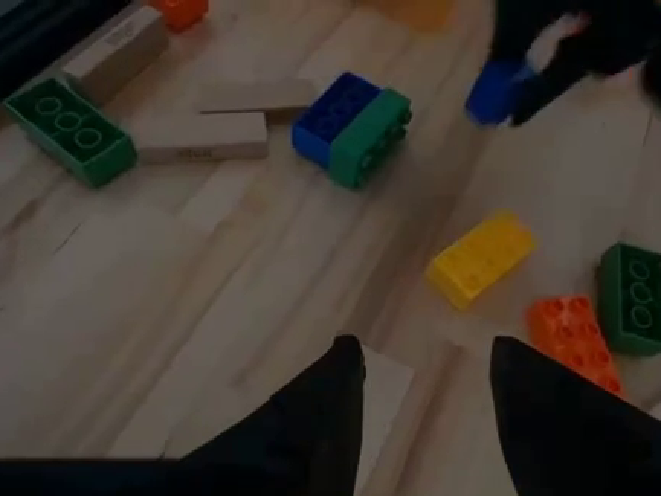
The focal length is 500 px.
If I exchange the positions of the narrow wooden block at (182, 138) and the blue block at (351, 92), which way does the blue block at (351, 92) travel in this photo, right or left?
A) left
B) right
A
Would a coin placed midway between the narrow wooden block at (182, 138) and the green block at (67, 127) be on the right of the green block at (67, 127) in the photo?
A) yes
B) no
A
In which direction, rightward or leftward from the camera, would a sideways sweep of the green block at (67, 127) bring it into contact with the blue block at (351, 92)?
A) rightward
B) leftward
A
